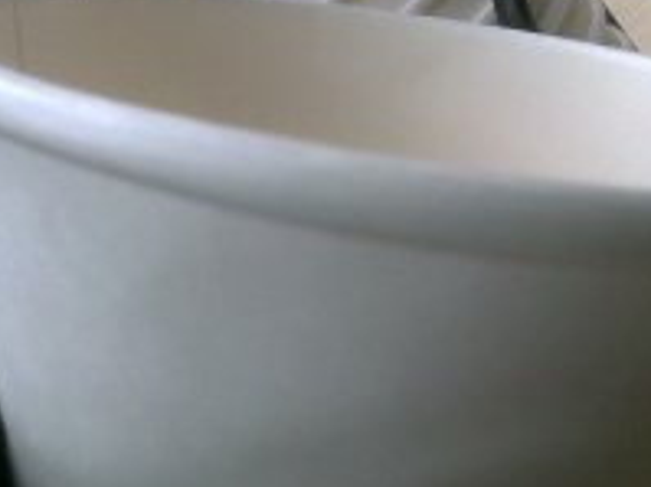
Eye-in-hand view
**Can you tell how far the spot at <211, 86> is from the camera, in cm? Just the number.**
9.2

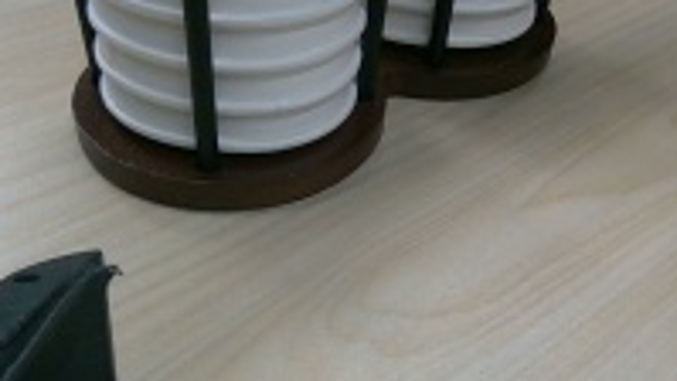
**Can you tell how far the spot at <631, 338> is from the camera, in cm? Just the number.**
19.6

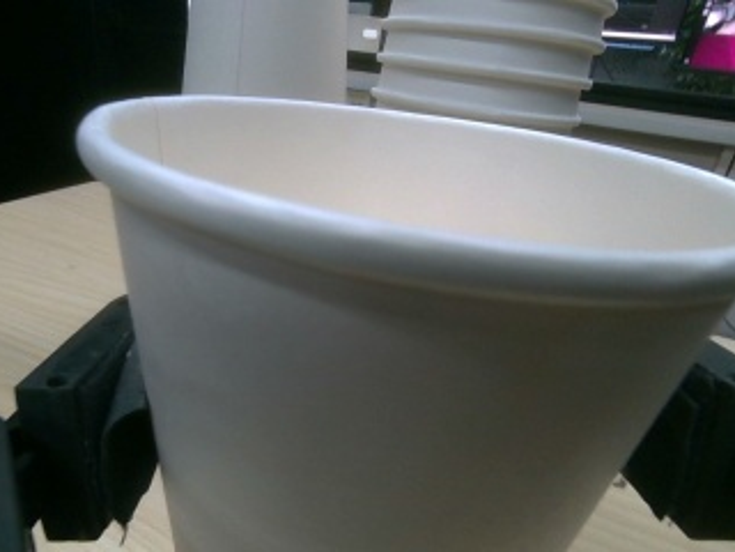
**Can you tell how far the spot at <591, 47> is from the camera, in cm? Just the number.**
18.6

